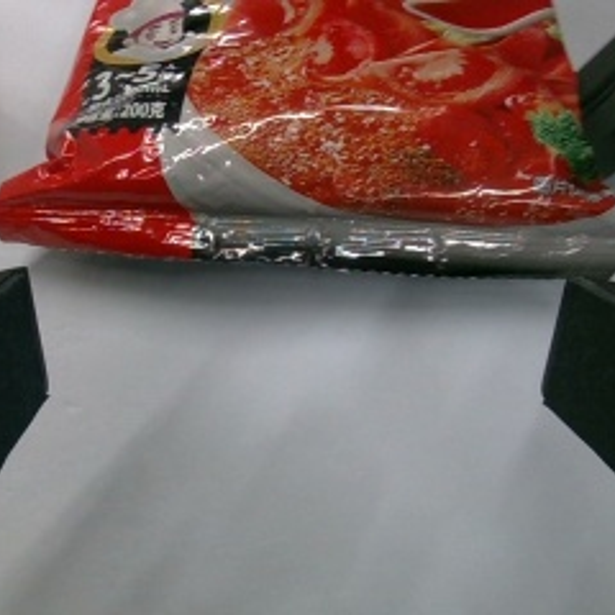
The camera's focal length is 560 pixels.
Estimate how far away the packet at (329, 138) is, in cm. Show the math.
Physical size ≈ 12.7 cm
Opposite edges: (49, 138), (582, 138)
Size in the image = 582 − 49 = 533 px
Depth = focal length × physical size / size in the image = 560 × 12.7 / 533 = 13.3 cm
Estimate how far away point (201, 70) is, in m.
0.141
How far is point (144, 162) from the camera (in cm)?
12.9
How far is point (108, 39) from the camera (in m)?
0.156
